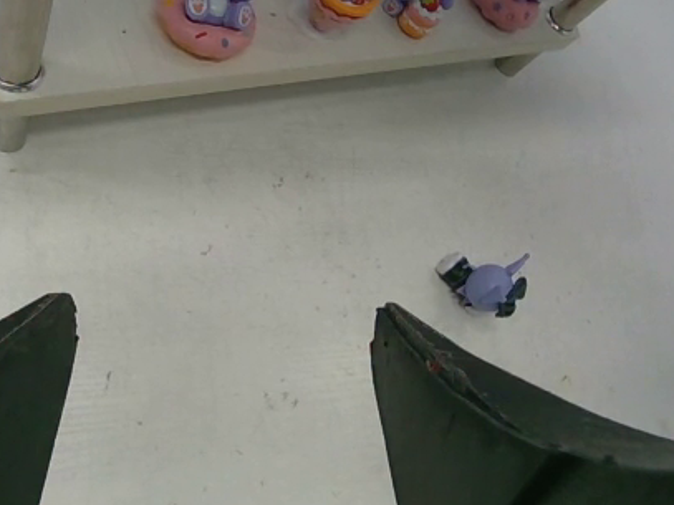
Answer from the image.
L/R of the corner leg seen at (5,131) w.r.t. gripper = left
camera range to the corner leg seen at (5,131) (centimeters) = 36.7
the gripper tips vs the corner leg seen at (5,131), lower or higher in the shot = lower
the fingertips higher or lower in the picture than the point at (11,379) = higher
